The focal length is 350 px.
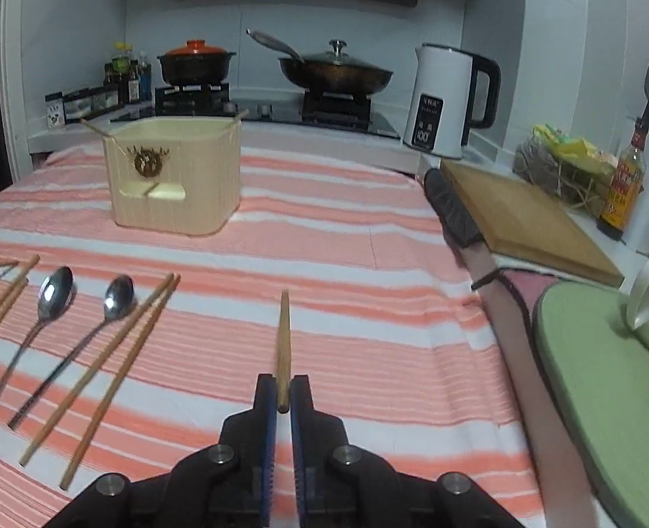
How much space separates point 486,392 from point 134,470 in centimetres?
27.0

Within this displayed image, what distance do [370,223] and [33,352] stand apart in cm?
43.6

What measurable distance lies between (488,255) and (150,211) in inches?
15.87

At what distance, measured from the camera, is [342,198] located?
1.855 feet

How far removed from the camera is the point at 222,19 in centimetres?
102.9

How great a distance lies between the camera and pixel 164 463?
181 mm

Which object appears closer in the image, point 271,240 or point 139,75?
point 271,240

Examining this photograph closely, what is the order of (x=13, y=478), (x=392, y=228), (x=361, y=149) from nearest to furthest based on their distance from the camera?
(x=13, y=478) < (x=392, y=228) < (x=361, y=149)

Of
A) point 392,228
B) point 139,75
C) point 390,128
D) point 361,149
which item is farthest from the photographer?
point 139,75

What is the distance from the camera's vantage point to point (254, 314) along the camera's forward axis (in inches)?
12.31

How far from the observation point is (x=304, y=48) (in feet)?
3.59

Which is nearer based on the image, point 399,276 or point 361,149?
point 399,276

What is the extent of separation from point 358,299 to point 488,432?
17.9 centimetres

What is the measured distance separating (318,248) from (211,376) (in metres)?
0.21

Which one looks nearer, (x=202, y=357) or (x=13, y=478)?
(x=13, y=478)

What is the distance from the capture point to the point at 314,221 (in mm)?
480

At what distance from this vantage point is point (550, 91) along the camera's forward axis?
0.67 m

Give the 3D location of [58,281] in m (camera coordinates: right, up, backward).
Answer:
(-0.261, -0.013, -0.277)

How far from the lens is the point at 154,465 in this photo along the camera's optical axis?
178 mm

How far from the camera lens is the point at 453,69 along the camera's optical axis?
61.1 centimetres

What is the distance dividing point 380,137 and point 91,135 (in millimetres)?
706

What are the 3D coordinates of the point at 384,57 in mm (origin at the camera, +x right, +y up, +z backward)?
(234, 735, -1097)

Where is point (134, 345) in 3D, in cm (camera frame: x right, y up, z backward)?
(-15.4, -6.5, -25.3)
